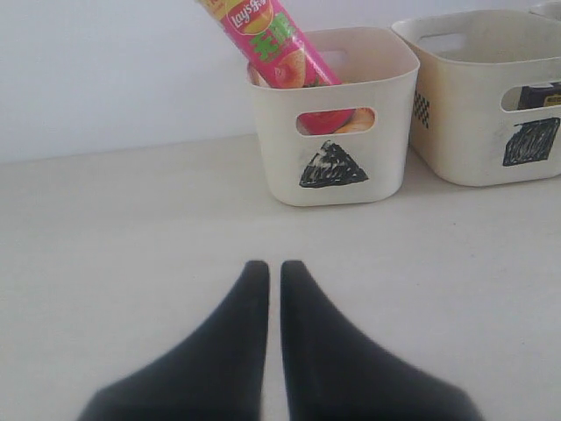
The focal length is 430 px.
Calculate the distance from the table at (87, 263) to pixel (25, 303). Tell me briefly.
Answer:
The table at (87, 263) and pixel (25, 303) are 6 centimeters apart.
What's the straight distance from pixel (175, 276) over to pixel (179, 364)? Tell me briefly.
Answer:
Pixel (175, 276) and pixel (179, 364) are 36 centimeters apart.
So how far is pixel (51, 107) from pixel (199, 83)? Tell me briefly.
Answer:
Between pixel (51, 107) and pixel (199, 83), the distance is 22 centimeters.
